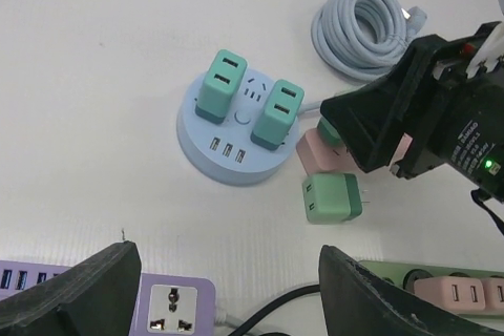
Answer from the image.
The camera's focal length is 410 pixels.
Input: Any idea how wide the teal plug seen at x=223, y=78 is?
Output: 1.0 inches.
Input: Work out how long the teal plug seen at x=223, y=78 is.
Output: 2.3 inches.
Input: ok so the purple power strip and the teal plug seen at x=223, y=78, which one is further away from the camera in this shot
Output: The teal plug.
Input: The round blue socket hub is how far from the camera?
Output: 13.7 inches.
Input: I need the actual distance from the teal plug seen at x=223, y=78 to the round blue socket hub seen at x=221, y=149, not the on-screen one.
Output: 2.3 inches.
